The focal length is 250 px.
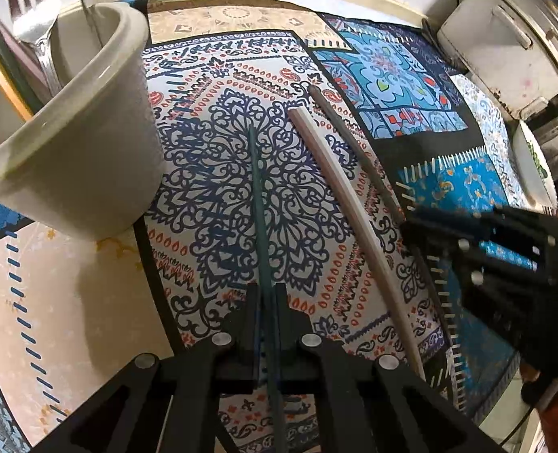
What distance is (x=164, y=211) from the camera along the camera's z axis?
0.420 feet

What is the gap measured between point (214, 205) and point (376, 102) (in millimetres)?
176

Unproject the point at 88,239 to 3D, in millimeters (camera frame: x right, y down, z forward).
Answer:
(-105, 7, 107)

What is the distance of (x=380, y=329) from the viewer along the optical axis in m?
0.140

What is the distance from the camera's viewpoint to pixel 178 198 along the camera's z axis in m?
0.132

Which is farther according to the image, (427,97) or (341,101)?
(427,97)

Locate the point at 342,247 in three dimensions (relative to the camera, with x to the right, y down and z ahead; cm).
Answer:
(3.9, 1.2, 14.8)

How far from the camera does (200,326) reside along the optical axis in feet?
0.383

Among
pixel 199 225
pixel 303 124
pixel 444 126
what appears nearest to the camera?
pixel 199 225

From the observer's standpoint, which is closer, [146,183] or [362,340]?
[146,183]

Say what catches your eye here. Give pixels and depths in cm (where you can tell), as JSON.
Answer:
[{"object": "cream holder cup", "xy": [78, 138], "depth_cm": 4.8}, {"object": "fork", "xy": [34, 16]}, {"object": "patterned cloth", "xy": [227, 90], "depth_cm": 16.1}, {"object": "white appliance", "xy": [510, 45]}]

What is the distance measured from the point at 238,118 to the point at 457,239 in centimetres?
15.9

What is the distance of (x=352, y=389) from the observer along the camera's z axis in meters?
0.055

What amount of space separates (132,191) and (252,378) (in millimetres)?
94

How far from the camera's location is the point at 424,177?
0.186m

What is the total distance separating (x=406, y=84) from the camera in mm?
225

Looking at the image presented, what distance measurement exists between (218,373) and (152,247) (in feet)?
0.273

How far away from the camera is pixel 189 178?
136mm
